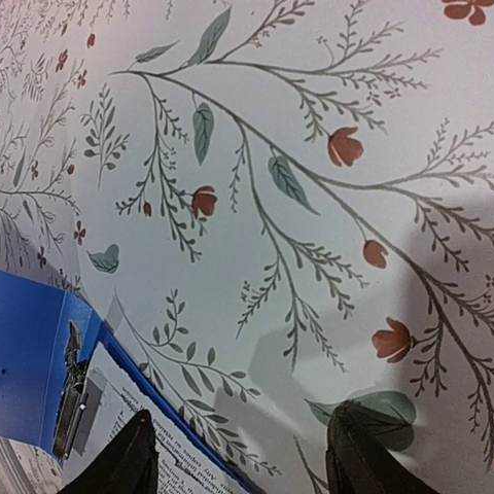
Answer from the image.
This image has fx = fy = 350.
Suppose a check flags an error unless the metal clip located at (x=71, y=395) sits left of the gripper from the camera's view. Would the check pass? yes
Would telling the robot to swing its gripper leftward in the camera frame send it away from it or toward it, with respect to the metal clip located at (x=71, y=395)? toward it
